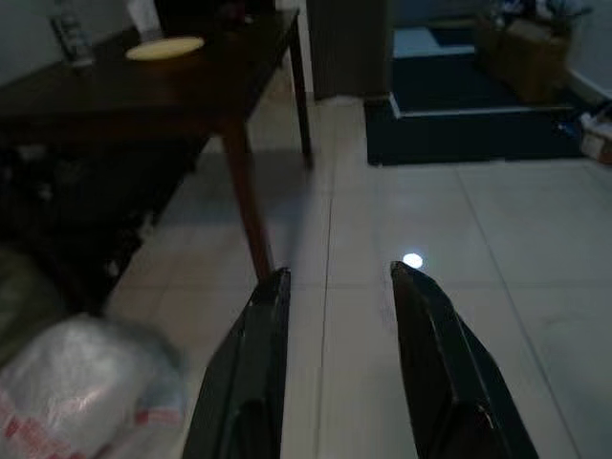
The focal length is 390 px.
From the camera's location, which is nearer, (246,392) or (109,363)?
(246,392)

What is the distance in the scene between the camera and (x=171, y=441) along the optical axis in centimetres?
90.5

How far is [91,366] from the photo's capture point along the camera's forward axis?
799 mm

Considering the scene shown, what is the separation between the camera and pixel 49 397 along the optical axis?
29.60 inches

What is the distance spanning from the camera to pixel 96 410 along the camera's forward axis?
30.34 inches

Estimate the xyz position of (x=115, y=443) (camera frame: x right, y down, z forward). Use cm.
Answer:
(-40.7, 44.5, 82.0)

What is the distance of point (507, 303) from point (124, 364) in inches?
38.60

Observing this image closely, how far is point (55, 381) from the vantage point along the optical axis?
77.0 centimetres

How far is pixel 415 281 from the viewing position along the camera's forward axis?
0.098 meters

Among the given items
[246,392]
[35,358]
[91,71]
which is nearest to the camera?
[246,392]

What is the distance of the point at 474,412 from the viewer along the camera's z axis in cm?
6.5

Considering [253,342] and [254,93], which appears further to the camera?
[254,93]

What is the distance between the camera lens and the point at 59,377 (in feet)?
2.540

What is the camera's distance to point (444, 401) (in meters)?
0.069

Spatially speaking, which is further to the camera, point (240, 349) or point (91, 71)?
point (91, 71)

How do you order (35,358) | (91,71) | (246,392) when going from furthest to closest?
(91,71)
(35,358)
(246,392)

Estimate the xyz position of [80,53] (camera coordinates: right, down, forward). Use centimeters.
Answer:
(-60.7, -47.1, 103.6)

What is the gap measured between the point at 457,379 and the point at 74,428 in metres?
0.891

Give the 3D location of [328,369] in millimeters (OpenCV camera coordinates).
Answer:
(47, 352, 995)

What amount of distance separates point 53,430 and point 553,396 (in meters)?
1.028

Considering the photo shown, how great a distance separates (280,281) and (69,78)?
3.629ft

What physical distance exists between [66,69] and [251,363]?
1.250 metres

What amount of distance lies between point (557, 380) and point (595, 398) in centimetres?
7.2
